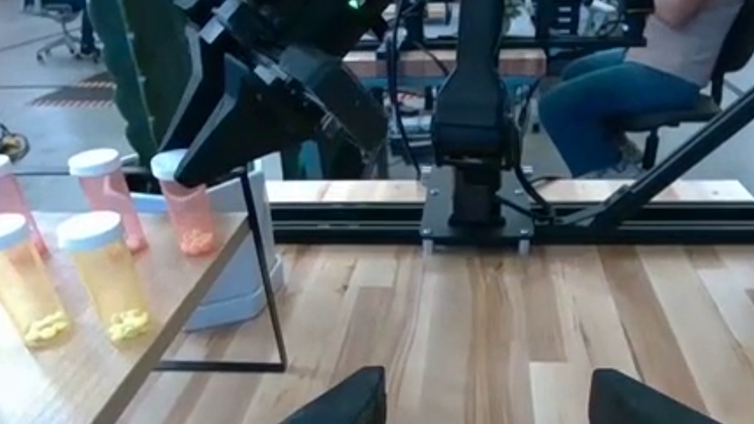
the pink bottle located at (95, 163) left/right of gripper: left
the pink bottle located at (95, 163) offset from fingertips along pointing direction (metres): 0.229
